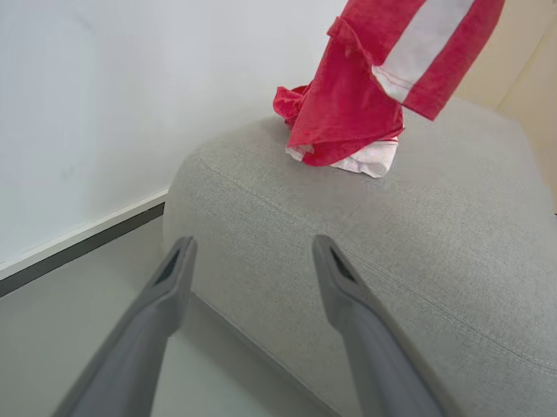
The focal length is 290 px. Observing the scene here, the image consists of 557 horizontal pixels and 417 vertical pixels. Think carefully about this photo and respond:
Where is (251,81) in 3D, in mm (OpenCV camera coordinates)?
(-76, -357, 820)

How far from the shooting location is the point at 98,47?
0.436 m

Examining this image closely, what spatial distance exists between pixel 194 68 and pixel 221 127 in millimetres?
200

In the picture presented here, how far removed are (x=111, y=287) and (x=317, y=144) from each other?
0.496 meters

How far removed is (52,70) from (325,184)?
0.432 m

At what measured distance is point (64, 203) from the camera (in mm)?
507

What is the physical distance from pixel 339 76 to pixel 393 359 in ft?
1.089

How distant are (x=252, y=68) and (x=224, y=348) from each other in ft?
2.293

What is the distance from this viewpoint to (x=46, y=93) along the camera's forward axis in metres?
0.401

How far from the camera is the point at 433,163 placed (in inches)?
18.25

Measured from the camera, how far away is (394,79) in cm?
27.1

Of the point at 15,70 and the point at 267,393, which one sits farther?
the point at 267,393

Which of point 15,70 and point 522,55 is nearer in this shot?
point 15,70

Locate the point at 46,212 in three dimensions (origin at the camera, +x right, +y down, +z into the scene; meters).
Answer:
(-0.430, 0.007, 0.486)

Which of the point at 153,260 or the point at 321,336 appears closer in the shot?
the point at 321,336

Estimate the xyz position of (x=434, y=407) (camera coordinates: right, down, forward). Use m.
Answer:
(0.029, 0.037, 0.054)

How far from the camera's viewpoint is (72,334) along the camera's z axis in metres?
0.462

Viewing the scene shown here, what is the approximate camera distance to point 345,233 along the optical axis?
1.100 ft

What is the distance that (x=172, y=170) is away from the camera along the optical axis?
0.721 metres

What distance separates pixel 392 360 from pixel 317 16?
1.070 meters

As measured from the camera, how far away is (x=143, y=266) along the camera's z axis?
61.7 cm

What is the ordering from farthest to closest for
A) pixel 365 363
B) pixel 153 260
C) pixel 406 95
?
pixel 153 260 > pixel 406 95 > pixel 365 363

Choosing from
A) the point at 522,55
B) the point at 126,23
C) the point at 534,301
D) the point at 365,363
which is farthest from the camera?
the point at 522,55
